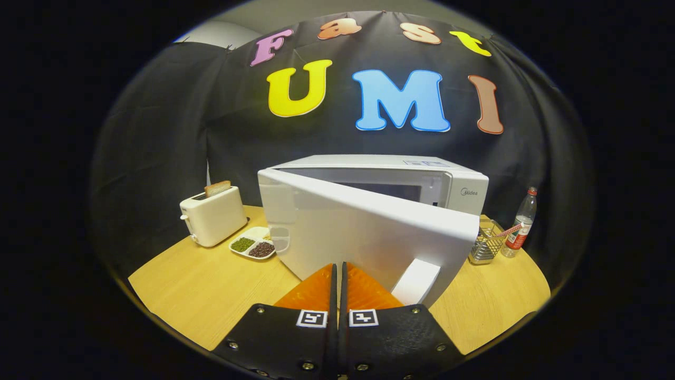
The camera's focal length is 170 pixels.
Determine whether the surface at (412, 248) is positioned farther from the camera than the surface at (320, 214). Reply YES or NO.
NO

Determine whether the surface at (366, 82) is positioned farther from the camera than the surface at (284, 100). Reply YES or NO.
NO

Determine whether the surface at (411, 276) is positioned farther from the camera than the surface at (213, 174). Reply YES or NO.
NO

Where along the depth axis is the surface at (259, 134), counting from the camera (mm)? Just the number.
665

